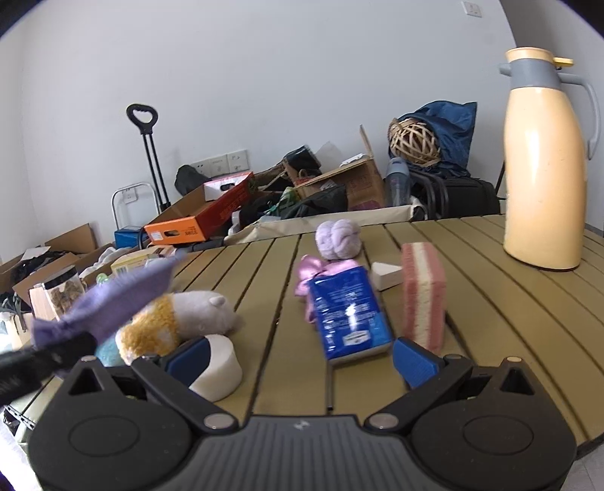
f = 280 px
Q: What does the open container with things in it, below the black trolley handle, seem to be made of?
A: It seems to be made of cardboard.
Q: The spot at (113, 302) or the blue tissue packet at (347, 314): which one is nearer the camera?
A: the spot at (113, 302)
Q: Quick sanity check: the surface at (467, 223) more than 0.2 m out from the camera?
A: yes
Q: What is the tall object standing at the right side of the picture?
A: It is a cream-coloured thermos jug with a grey collar and handle.
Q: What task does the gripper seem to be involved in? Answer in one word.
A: Grasping
